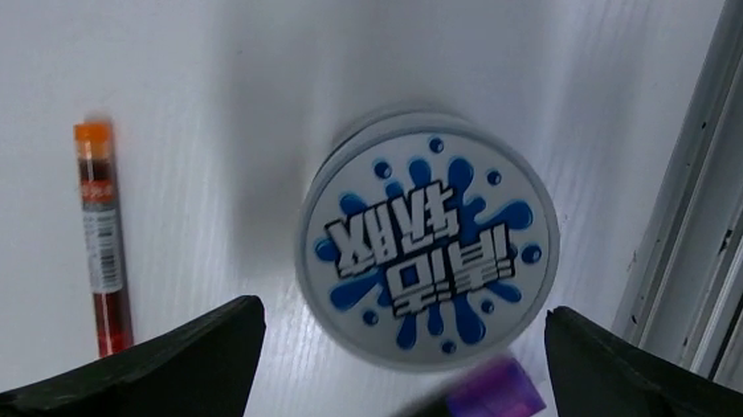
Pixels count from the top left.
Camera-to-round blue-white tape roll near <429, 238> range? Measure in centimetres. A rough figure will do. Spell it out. Twelve centimetres.
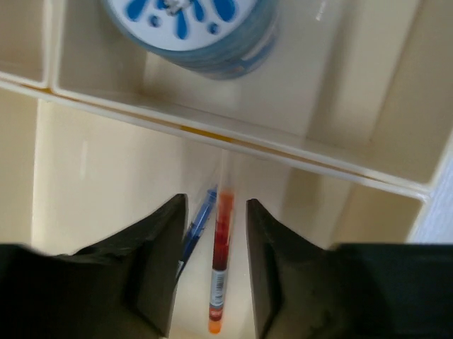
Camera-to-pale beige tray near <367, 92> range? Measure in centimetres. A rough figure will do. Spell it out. Fifteen centimetres.
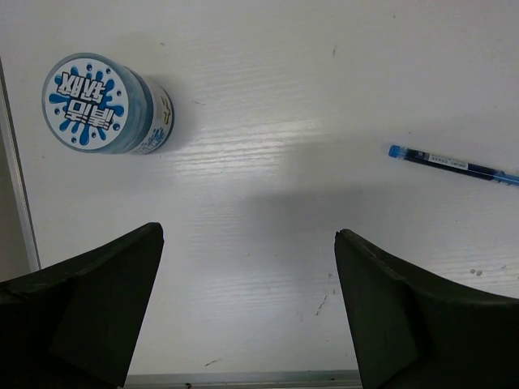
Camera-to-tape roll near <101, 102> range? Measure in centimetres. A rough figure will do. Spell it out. Twenty centimetres.
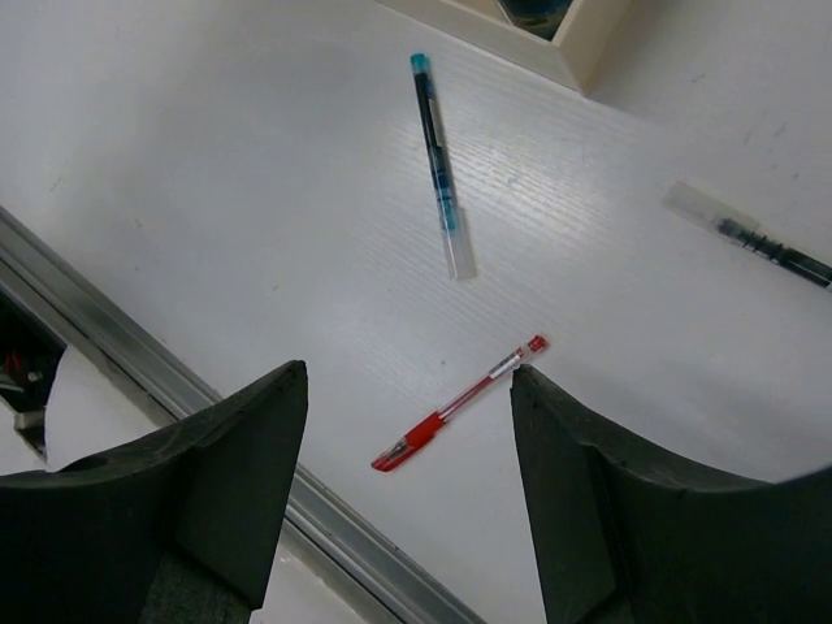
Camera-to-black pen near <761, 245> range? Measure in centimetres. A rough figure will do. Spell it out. Twenty-five centimetres.
